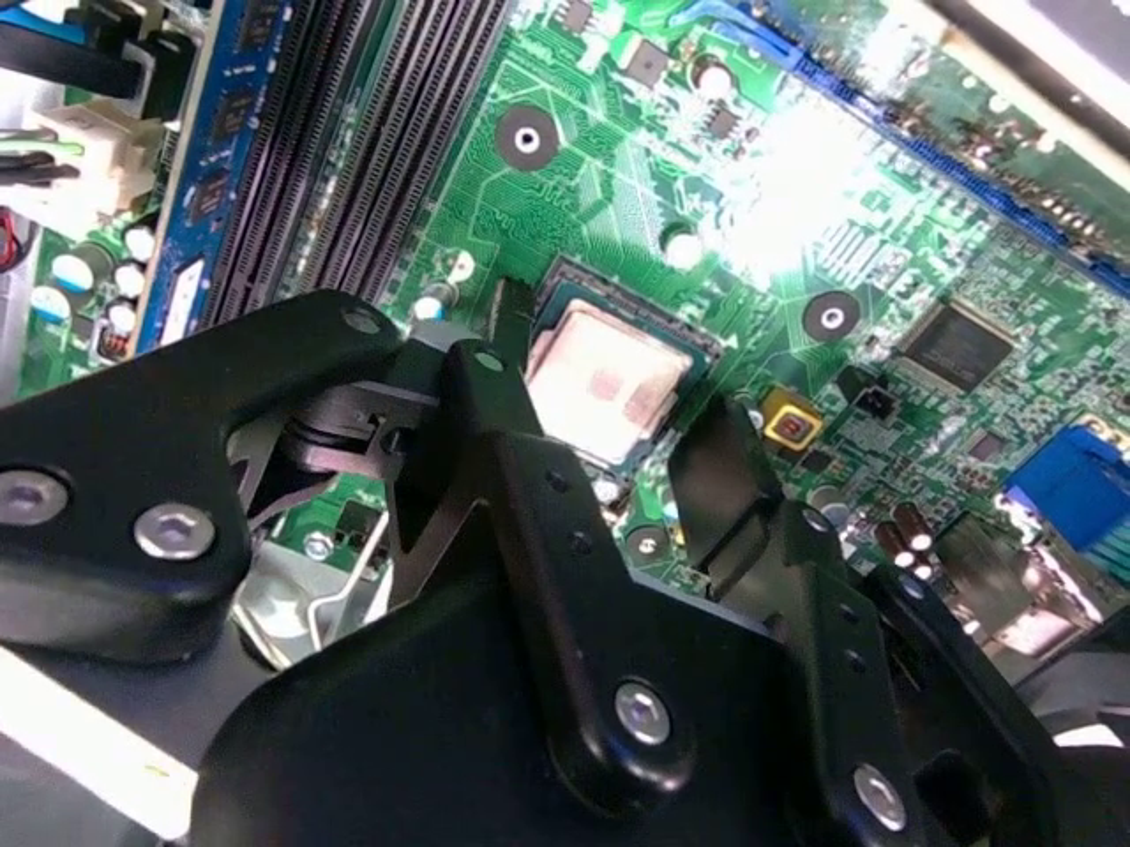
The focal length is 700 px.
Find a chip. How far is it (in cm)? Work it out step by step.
Pixel: (956, 348)
Opposite edges: (934, 379), (979, 316)
Span in pixels = √((979 - 934)² + (379 - 316)²) = 77 px
Actual span ≈ 1.6 cm
Distance = focal length · actual span / span in pixels = 700 · 1.6 / 77 = 14.5 cm
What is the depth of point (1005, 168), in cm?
9.7
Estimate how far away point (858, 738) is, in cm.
7.6
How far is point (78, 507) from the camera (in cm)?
6.2
